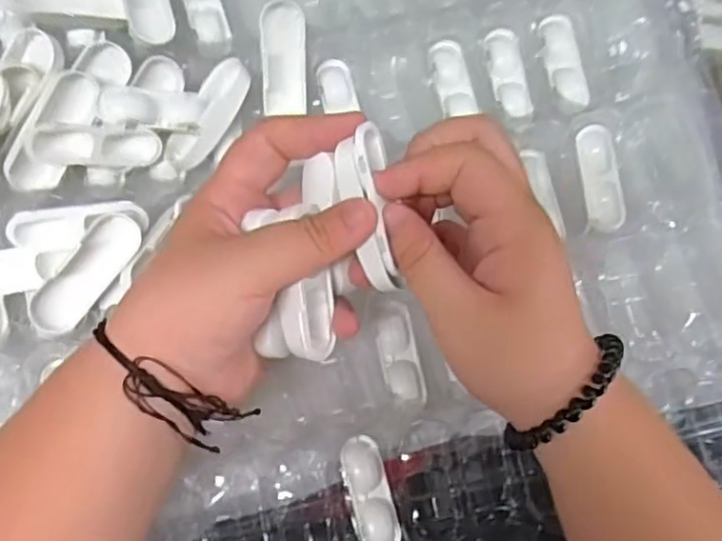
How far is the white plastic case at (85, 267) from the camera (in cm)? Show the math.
Edge pixels: (132, 219), (38, 330)
Real size: about 7.2 cm
Size in pixels = sqrt((132 - 38)^2 + (330 - 219)^2) = 145 px
Focal length: about 670 px
Depth = focal length * real size / size in pixels = 670 * 7.2 / 145 = 33.3 cm
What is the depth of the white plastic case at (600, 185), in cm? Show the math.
Edge pixels: (592, 124), (609, 232)
Real size: about 6.3 cm
Size in pixels = sqrt((609 - 592)^2 + (232 - 124)^2) = 109 px
Depth = focal length * real size / size in pixels = 670 * 6.3 / 109 = 38.7 cm
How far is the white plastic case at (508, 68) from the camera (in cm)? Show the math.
Edge pixels: (498, 28), (517, 118)
Real size: about 5.7 cm
Size in pixels = sqrt((517 - 498)^2 + (118 - 28)^2) = 92 px
Depth = focal length * real size / size in pixels = 670 * 5.7 / 92 = 41.5 cm
